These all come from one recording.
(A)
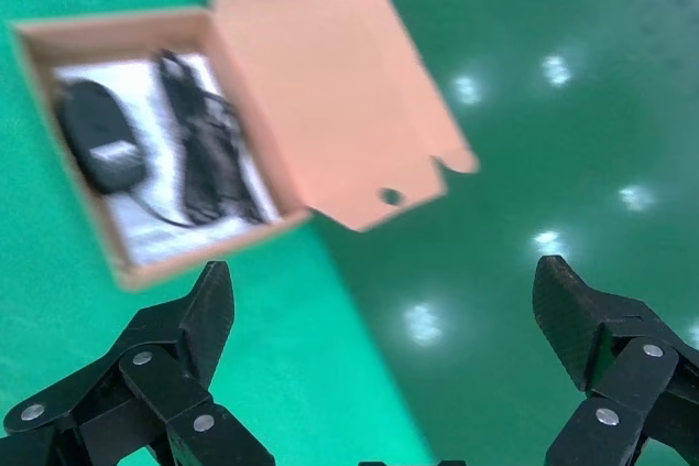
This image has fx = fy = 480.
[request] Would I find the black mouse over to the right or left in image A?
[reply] Left.
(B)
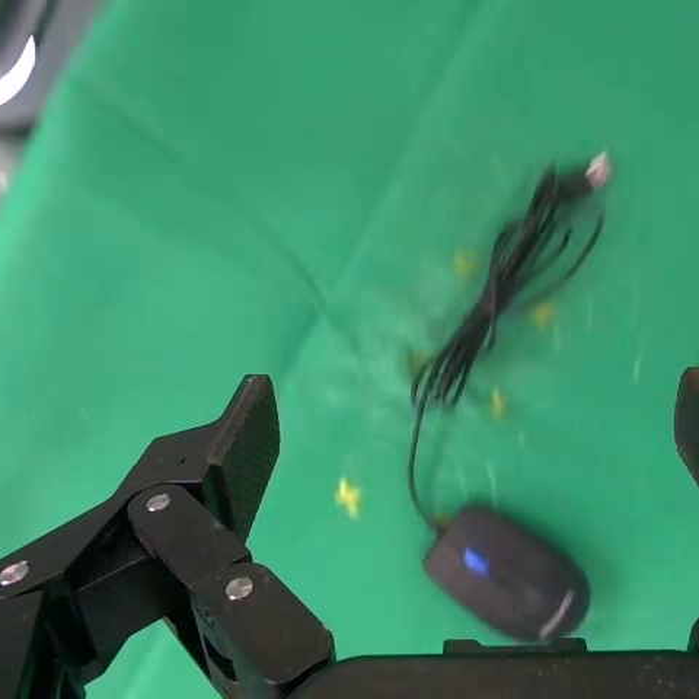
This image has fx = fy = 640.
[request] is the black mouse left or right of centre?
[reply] Right.
